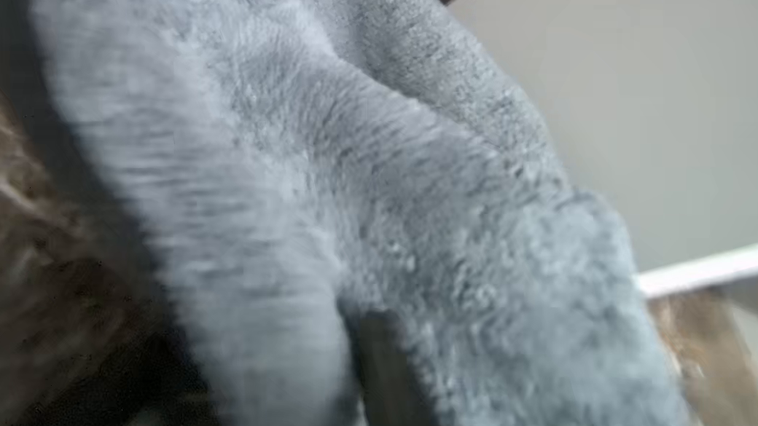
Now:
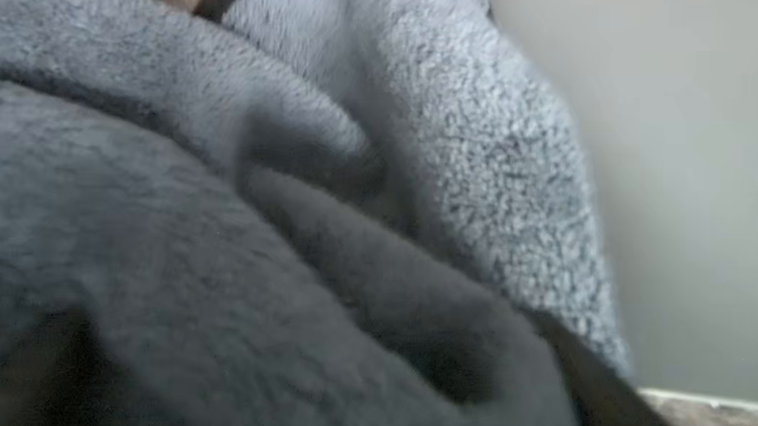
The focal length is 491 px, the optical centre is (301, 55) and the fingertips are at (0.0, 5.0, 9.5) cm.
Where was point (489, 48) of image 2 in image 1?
[478, 47]
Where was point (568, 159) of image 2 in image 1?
[534, 116]
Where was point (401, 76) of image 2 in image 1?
[416, 67]
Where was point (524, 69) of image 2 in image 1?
[494, 67]
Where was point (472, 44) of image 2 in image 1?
[466, 43]
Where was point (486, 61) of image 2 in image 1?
[478, 54]
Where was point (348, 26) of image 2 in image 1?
[360, 43]
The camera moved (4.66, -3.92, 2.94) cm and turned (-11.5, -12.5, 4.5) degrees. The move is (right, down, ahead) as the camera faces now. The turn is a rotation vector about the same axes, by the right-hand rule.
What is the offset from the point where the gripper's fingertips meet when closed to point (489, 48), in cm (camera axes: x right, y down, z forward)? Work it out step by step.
Same point in image 1: (478, 47)
Lens distortion: small
With the camera's turn undone = (478, 47) rotated by (11.5, 12.5, -4.5) degrees = (614, -81)
Parallax in y = -81 - 48 = -129 px
Pixels from centre = -81 - 55 = -136 px
Depth = (focal length * move down - pixels from centre * move ahead) / parallax = (491 * (-3.92) - (-136) * 2.94) / (-129) = (-1924.72 - (-399.84)) / (-129) = -1524.88 / (-129) = 11.8 cm
Right of the camera = (x - centre x) * depth / focal length = (489 - 301) * 11.8 / 491 = 4.5 cm
Down from the camera = (y - centre y) * depth / focal length = (48 - 55) * 11.8 / 491 = -0.2 cm
Offset = (right, down, depth) - fingertips = (4.5, -0.2, 11.8) - (0.0, 5.0, 9.5) = (4.5, -5.2, 2.3) cm
Is that point where the fingertips would close? no
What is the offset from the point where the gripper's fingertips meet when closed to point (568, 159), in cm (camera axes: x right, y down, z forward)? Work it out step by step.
Same point in image 1: (534, 116)
Lens distortion: small
With the camera's turn undone = (534, 116) rotated by (11.5, 12.5, -4.5) degrees = (684, -7)
Parallax in y = -7 - 159 = -166 px
Pixels from centre = -7 - 55 = -62 px
Depth = (focal length * move down - pixels from centre * move ahead) / parallax = (491 * (-3.92) - (-62) * 2.94) / (-166) = (-1924.72 - (-182.28)) / (-166) = -1742.44 / (-166) = 10.5 cm
Right of the camera = (x - centre x) * depth / focal length = (568 - 301) * 10.5 / 491 = 5.7 cm
Down from the camera = (y - centre y) * depth / focal length = (159 - 55) * 10.5 / 491 = 2.2 cm
Offset = (right, down, depth) - fingertips = (5.7, 2.2, 10.5) - (0.0, 5.0, 9.5) = (5.7, -2.8, 1.0) cm
Is that point where the fingertips would close? no
